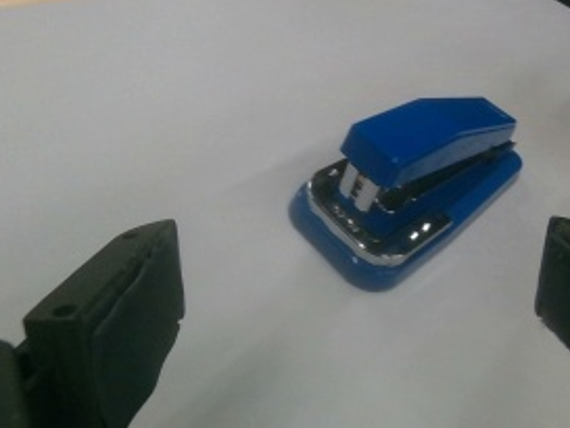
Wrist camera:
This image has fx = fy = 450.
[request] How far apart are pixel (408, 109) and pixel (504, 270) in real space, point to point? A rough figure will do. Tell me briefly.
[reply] Somewhere around 9 cm.
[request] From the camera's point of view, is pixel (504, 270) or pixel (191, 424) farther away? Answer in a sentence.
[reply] Pixel (504, 270) lies farther out.
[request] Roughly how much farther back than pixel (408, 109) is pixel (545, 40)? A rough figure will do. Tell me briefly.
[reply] 21 cm, approximately.
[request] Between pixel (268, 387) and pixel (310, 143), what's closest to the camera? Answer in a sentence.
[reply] Pixel (268, 387) is closest.
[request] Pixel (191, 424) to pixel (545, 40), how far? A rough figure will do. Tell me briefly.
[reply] About 41 cm apart.
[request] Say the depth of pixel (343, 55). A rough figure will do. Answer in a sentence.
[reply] Its depth is about 30 cm.
